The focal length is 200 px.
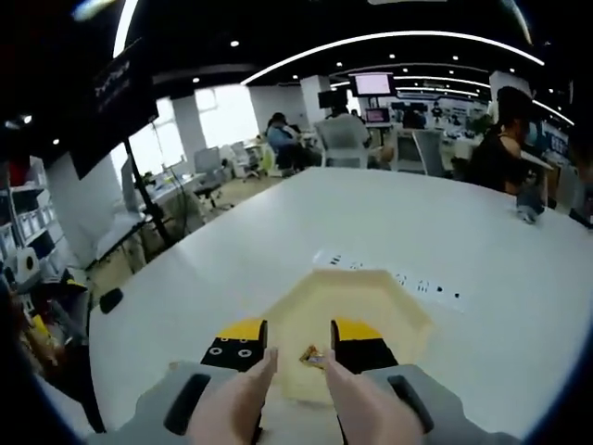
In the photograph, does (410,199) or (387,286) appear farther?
(410,199)

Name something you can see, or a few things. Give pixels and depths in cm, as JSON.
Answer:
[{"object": "candy", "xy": [310, 354], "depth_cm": 20.6}, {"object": "tray", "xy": [389, 320], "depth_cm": 22.3}]

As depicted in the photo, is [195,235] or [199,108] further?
[199,108]

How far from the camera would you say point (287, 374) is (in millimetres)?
192

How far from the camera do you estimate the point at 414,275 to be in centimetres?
28.3

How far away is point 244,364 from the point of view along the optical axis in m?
0.057

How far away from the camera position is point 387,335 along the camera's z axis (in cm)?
20.5

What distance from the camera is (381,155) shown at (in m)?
1.571

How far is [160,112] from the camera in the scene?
9.832ft

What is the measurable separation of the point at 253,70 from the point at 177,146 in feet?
8.567

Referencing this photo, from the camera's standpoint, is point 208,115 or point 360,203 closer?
point 360,203

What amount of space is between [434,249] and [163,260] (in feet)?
2.302

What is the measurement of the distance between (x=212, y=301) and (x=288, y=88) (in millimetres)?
6784

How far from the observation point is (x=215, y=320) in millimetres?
285

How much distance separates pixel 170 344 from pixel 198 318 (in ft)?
0.257

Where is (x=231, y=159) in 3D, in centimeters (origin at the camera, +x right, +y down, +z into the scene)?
(-162.5, -165.0, 423.1)

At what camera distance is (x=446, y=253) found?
30.1cm

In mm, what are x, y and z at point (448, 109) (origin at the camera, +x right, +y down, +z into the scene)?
(4132, -3328, 3467)
